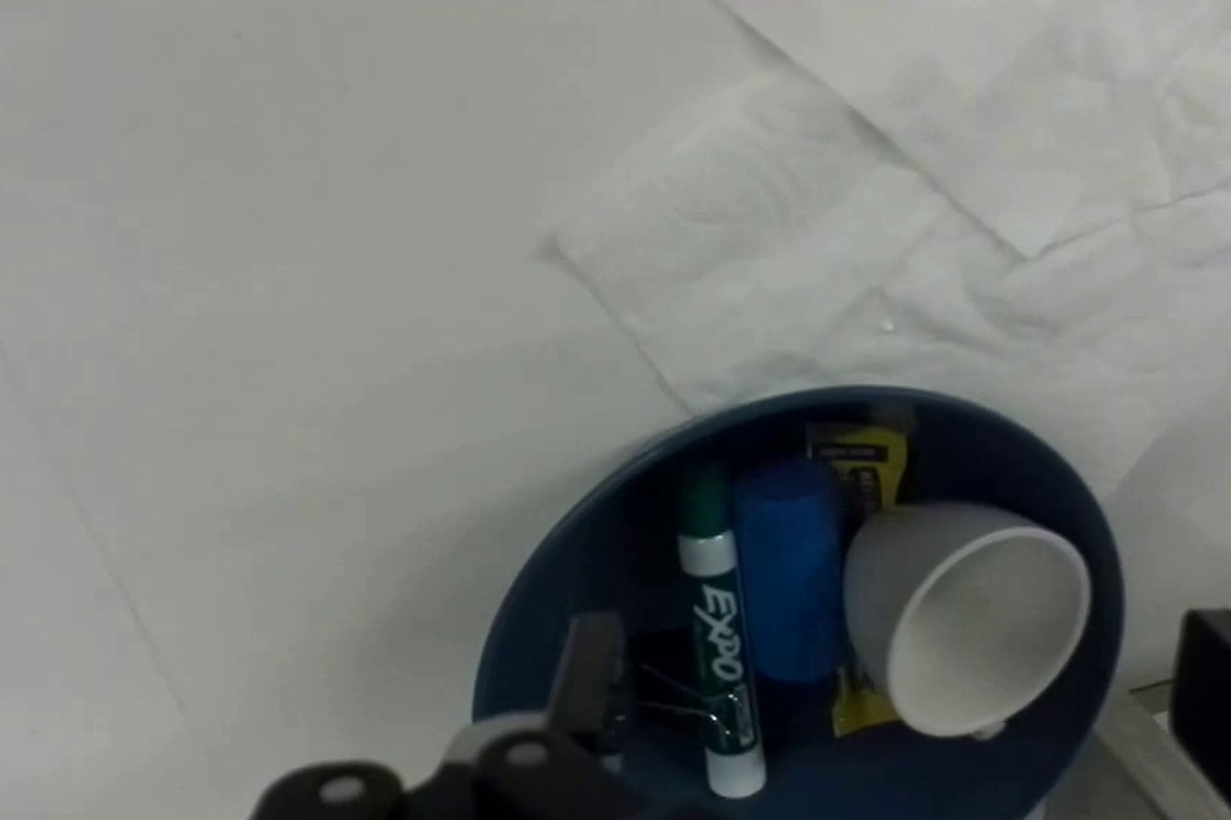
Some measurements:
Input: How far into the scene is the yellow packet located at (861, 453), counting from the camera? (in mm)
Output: 298 mm
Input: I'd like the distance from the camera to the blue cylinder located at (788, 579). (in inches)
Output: 11.8 in
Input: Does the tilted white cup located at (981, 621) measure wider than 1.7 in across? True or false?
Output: true
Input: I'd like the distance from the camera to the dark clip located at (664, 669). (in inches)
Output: 12.8 in
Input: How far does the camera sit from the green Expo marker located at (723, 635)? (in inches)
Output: 12.0 in
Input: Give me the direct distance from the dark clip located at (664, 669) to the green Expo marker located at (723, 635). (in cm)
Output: 3.0 cm
